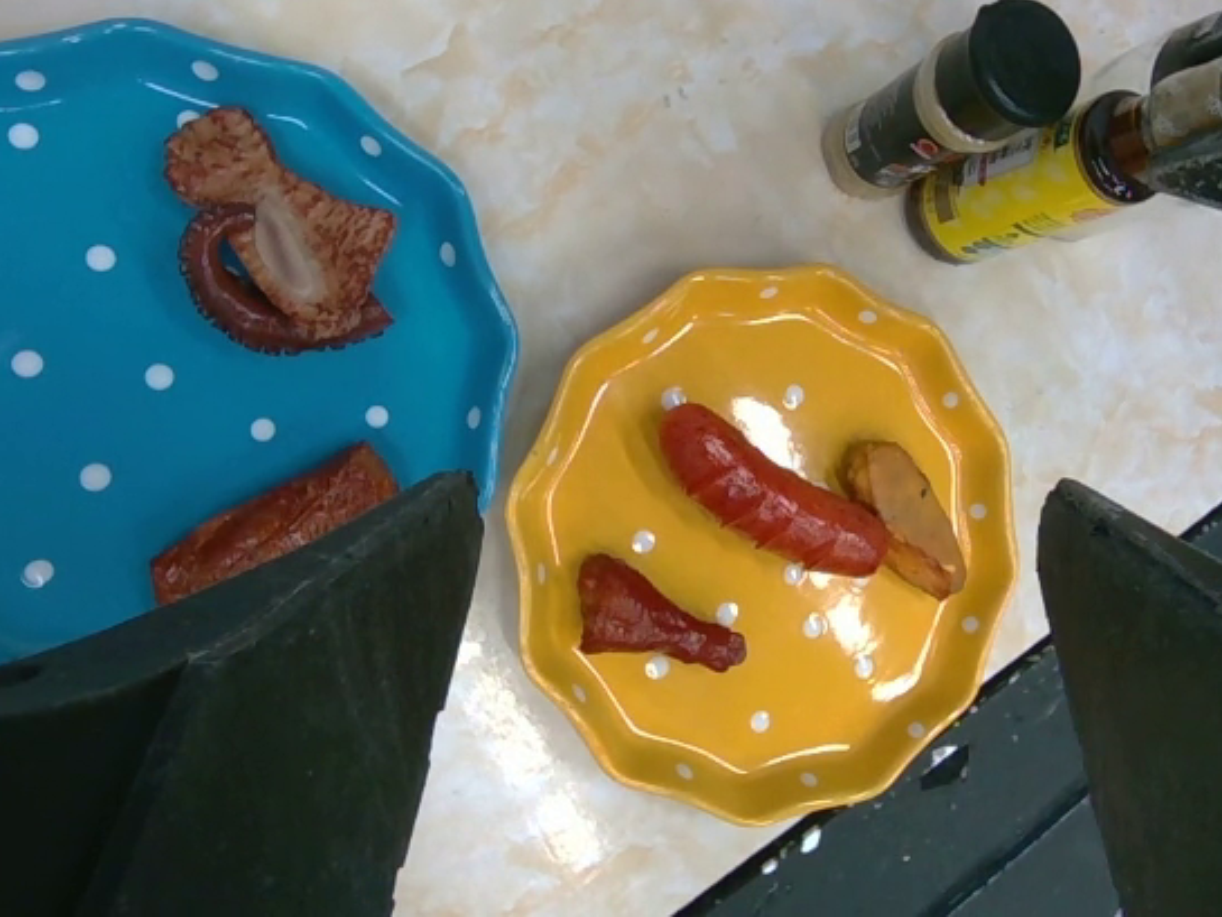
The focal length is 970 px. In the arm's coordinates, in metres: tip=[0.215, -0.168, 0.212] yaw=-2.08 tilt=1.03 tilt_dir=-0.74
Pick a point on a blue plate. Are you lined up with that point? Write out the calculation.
Blue plate: at (30, 418)
Spot straight below the gripper: (547, 497)
Error right in the picture ≈ -0.147 m
Error up in the picture ≈ 0.021 m
Picture right, in the arm's axes = (cos(yaw), sin(yaw)) = (cos(-2.08), sin(-2.08)) = (-0.487, -0.873)
Picture up, in the arm's axes = (-sin(yaw), cos(yaw)) = (0.873, -0.487)
Move = error right * picture right + error up * picture up = -0.147 * (-0.487, -0.873) + 0.021 * (0.873, -0.487) = (0.090, 0.118) m
Target = tip + move = (0.215, -0.168) + (0.090, 0.118) = (0.305, -0.050) m
Distance to move = sqrt(0.090^2 + 0.118^2) = 0.148 m
Lined up (within 0.02 m)? 0.148 >= 0.02, so no
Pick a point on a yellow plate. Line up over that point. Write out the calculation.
Yellow plate: at (776, 738)
Spot straight below the gripper: (547, 497)
Error right in the picture ≈ 0.088 m
Error up in the picture ≈ -0.087 m
Picture right, in the arm's axes = (cos(yaw), sin(yaw)) = (cos(-2.08), sin(-2.08)) = (-0.487, -0.873)
Picture up, in the arm's axes = (-sin(yaw), cos(yaw)) = (0.873, -0.487)
Move = error right * picture right + error up * picture up = 0.088 * (-0.487, -0.873) + (-0.087) * (0.873, -0.487) = (-0.119, -0.034) m
Target = tip + move = (0.215, -0.168) + (-0.119, -0.034) = (0.096, -0.202) m
Distance to move = sqrt((-0.119)^2 + (-0.034)^2) = 0.124 m
Lined up before the move (within 0.02 m)? 0.124 >= 0.02, so no
